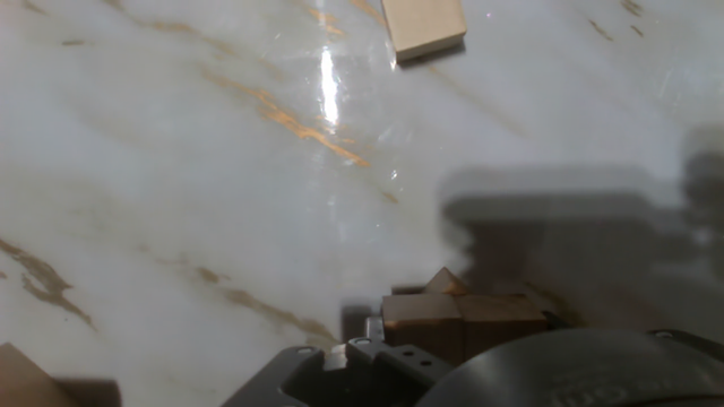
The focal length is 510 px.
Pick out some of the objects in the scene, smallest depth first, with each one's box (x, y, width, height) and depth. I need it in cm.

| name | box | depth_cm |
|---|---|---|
| light wooden block | [382, 0, 85, 61] | 20.6 |
| brown wooden block | [423, 268, 46, 28] | 23.5 |

